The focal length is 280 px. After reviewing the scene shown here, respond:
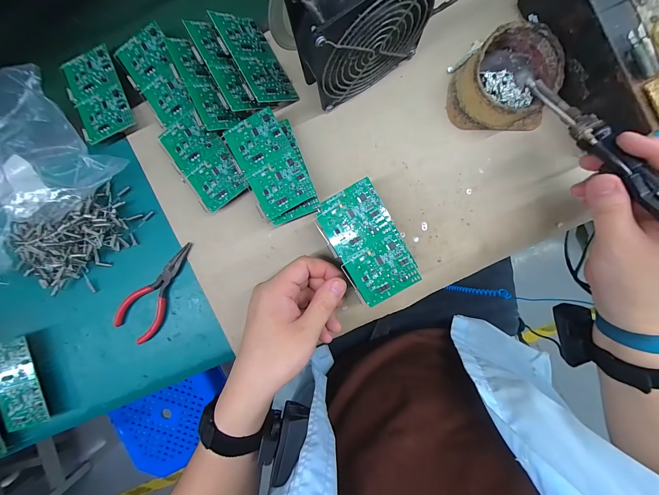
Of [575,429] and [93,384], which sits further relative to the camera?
[93,384]

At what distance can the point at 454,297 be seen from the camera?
18.55 inches

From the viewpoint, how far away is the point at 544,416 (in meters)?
0.25

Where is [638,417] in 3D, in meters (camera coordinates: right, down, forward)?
(0.304, 0.167, 0.278)

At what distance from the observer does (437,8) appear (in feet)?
0.98

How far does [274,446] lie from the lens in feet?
0.88

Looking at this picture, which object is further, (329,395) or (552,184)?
(329,395)

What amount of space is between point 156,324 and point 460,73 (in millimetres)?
439

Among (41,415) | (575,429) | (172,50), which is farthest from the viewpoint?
(41,415)

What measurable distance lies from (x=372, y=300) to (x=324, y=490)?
15.3 centimetres

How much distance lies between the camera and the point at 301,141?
31.5 cm

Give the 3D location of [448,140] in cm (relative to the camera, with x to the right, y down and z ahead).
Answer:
(13.1, -11.8, 31.0)

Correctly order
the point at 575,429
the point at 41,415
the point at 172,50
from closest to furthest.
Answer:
the point at 575,429 → the point at 172,50 → the point at 41,415

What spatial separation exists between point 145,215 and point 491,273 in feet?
1.68

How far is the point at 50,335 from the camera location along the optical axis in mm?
347

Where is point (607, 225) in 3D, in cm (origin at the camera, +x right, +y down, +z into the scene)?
(23.3, -1.8, 23.7)

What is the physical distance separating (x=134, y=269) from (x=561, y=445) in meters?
0.45

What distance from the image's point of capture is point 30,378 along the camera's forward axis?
33.3 cm

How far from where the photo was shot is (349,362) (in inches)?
17.26

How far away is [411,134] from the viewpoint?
1.030 ft

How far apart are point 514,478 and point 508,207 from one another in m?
0.24

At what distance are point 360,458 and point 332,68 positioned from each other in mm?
344

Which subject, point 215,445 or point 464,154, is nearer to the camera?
point 215,445
